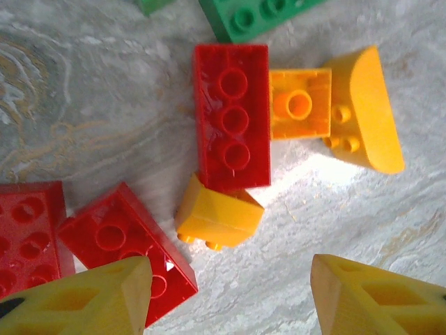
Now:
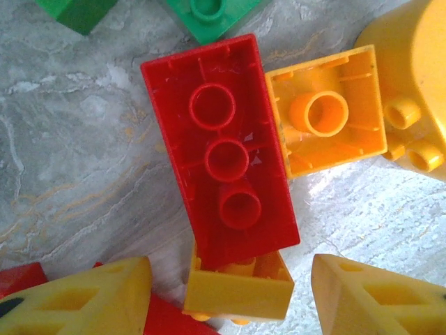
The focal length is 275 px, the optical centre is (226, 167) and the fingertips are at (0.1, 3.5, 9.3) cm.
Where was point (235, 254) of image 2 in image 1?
[227, 185]
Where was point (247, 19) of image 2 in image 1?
[258, 36]
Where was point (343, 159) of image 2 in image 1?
[304, 135]
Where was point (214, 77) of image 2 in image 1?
[238, 65]
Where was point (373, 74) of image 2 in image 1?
[329, 87]
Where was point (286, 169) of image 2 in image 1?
[271, 134]
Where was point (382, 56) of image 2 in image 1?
[335, 78]
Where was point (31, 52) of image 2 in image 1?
[102, 17]
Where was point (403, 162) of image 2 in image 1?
[336, 150]
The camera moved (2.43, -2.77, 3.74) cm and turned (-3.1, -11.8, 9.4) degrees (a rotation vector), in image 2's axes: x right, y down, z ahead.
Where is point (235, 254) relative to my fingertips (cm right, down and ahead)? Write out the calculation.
Same point in image 1: (227, 185)
Lens distortion: small
Without the rotation = (227, 185) rotated by (3.1, 11.8, -9.4) degrees = (286, 165)
Parallax in y = 165 - 254 = -89 px
Pixels from centre = 165 - 167 = -2 px
Depth = (focal length * move down - pixels from centre * move ahead) / parallax = (275 * (-2.77) - (-2) * 3.74) / (-89) = (-761.75 - (-7.48)) / (-89) = -754.27 / (-89) = 8.5 cm
Right of the camera = (x - centre x) * depth / focal length = (235 - 226) * 8.5 / 275 = 0.3 cm
Down from the camera = (y - centre y) * depth / focal length = (254 - 167) * 8.5 / 275 = 2.7 cm
From the fingertips = (right, down, depth) - fingertips = (0.3, 2.7, 8.5) - (0.1, 3.5, 9.3) = (0.2, -0.8, -0.8) cm
Would closing now pinch that exact spot? maybe
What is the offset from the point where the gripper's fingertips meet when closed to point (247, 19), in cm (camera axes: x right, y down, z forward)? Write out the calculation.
Same point in image 1: (258, 36)
Lens distortion: small
Without the rotation = (258, 36) rotated by (3.1, 11.8, -9.4) degrees = (294, 3)
Parallax in x = 294 - 247 = 47 px
Pixels from centre = 294 - 226 = 68 px
Depth = (focal length * move right - pixels from centre * move ahead) / parallax = (275 * 2.43 - 68 * 3.74) / 47 = (668.25 - 254.32) / 47 = 413.93 / 47 = 8.8 cm
Right of the camera = (x - centre x) * depth / focal length = (247 - 226) * 8.8 / 275 = 0.7 cm
Down from the camera = (y - centre y) * depth / focal length = (19 - 167) * 8.8 / 275 = -4.7 cm
From the fingertips = (right, down, depth) - fingertips = (0.7, -4.7, 8.8) - (0.1, 3.5, 9.3) = (0.6, -8.2, -0.5) cm
Would closing now pinch that exact spot? no
